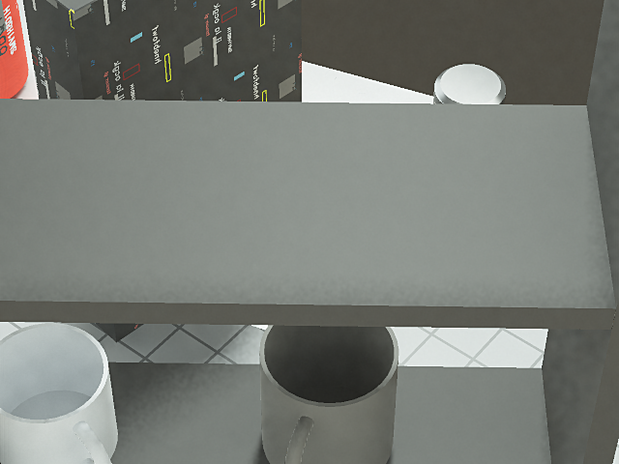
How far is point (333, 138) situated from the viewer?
97.4 cm

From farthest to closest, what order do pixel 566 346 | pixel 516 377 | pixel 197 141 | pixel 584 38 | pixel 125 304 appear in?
pixel 584 38 → pixel 516 377 → pixel 566 346 → pixel 197 141 → pixel 125 304

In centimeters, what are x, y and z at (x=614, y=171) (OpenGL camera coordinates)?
(16.6, 3.3, -89.4)

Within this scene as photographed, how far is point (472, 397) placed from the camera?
3.819 ft

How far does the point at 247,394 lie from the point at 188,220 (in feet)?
0.879

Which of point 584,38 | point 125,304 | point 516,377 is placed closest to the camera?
point 125,304

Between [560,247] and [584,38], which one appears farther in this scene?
[584,38]

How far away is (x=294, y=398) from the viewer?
104.3 centimetres

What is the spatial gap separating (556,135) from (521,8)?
775 mm

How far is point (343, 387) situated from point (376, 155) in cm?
25.4

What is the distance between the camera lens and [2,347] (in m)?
1.102

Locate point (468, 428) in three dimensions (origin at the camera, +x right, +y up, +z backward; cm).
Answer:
(11.1, -13.7, -114.6)

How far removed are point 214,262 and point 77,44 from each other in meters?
0.188

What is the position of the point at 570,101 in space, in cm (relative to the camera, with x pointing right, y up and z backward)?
(28.0, 14.1, -176.1)

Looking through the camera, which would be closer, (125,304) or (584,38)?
(125,304)

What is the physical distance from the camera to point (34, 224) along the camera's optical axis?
92.6cm

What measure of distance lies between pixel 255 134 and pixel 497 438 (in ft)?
1.006

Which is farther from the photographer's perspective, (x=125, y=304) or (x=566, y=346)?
(x=566, y=346)

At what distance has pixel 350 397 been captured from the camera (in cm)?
115.9

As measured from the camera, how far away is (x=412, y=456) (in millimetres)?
1130

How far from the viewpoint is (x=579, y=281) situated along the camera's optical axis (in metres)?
0.898

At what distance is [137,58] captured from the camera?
1.054 metres

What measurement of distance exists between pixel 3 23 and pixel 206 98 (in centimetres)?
28.7
